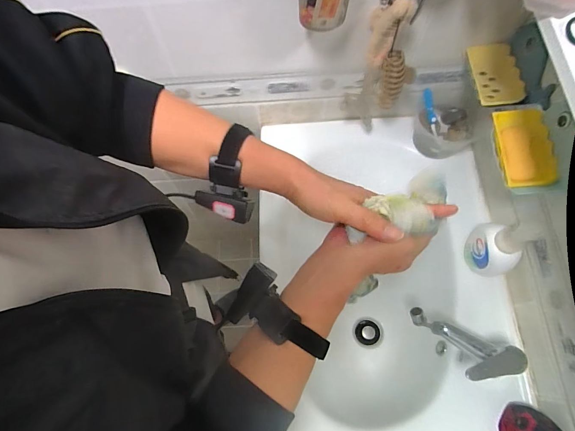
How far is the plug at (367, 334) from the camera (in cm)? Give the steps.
Opposite edges: (354, 333), (381, 333)
Physical size: about 6.4 cm
Size in the image = 381 - 354 = 27 px
Focal length: about 320 px
Depth = focal length * physical size / size in the image = 320 * 6.4 / 27 = 75.9 cm
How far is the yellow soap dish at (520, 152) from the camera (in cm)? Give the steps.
Opposite edges: (518, 107), (531, 188)
Physical size: about 12.8 cm
Size in the image = sqrt((531 - 518)^2 + (188 - 107)^2) = 82 px
Depth = focal length * physical size / size in the image = 320 * 12.8 / 82 = 50.0 cm
